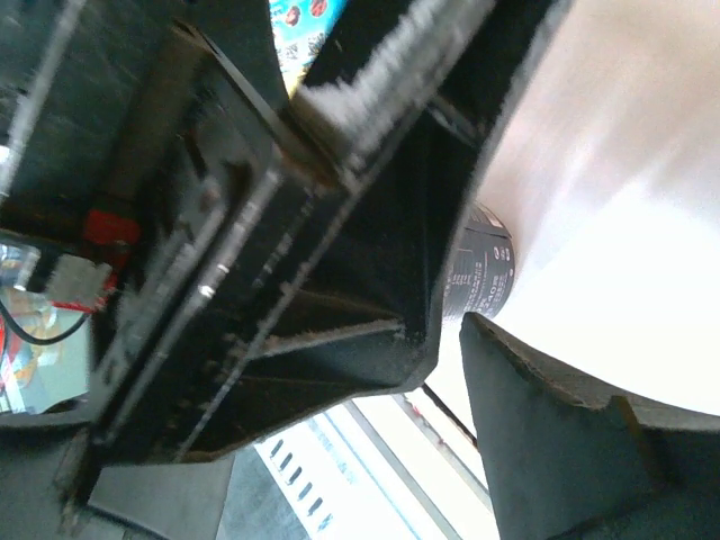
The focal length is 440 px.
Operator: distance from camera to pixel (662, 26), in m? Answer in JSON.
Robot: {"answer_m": 0.174}
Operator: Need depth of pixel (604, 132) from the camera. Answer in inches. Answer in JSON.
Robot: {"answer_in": 7.3}
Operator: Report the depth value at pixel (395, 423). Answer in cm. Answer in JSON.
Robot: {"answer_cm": 24.0}
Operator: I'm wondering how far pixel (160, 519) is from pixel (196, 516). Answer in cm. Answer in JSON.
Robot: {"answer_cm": 1.7}
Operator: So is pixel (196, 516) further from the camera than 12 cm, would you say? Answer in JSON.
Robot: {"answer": false}
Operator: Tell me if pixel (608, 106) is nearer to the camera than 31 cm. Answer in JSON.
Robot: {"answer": true}
